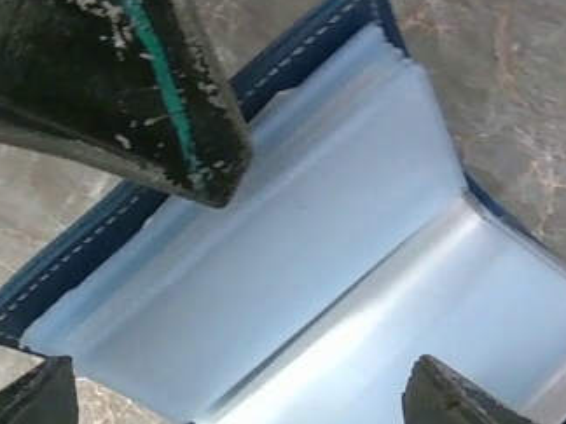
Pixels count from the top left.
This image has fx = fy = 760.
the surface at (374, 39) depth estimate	15.3 centimeters.
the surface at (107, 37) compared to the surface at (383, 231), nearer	The surface at (107, 37).
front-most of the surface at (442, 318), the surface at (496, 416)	The surface at (496, 416).
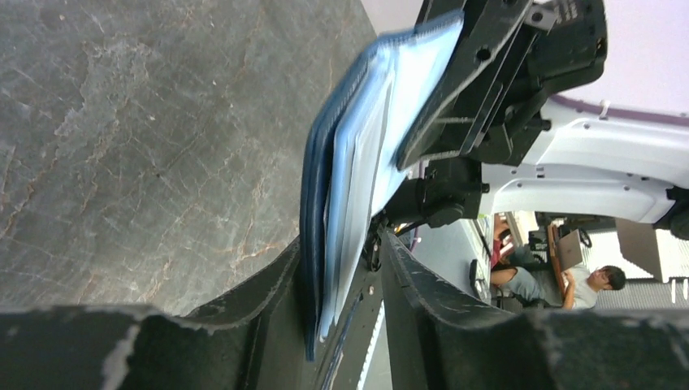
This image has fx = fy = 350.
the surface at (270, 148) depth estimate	35.4 centimeters.
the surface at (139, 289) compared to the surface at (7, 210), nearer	The surface at (7, 210).
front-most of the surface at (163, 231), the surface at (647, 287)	The surface at (163, 231).
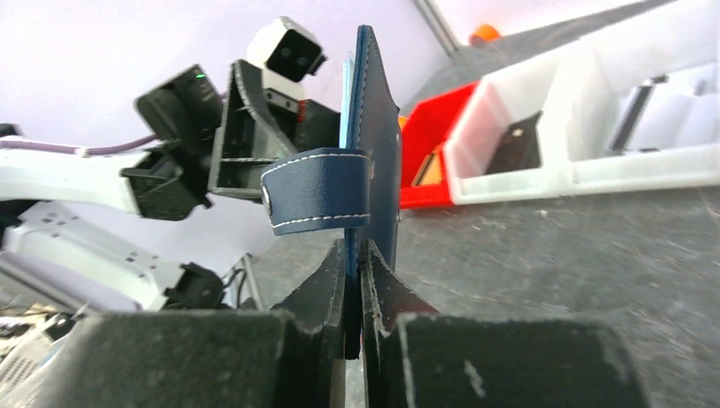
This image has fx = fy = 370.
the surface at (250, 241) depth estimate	87.1 centimeters.
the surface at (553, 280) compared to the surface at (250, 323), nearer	The surface at (250, 323).
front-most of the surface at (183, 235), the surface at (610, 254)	The surface at (610, 254).
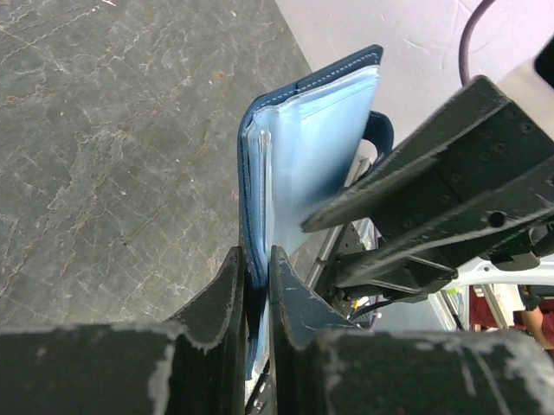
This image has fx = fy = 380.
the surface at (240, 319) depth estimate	8.1 centimeters.
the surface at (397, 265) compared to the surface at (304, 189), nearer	The surface at (304, 189).
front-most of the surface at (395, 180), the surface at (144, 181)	The surface at (395, 180).
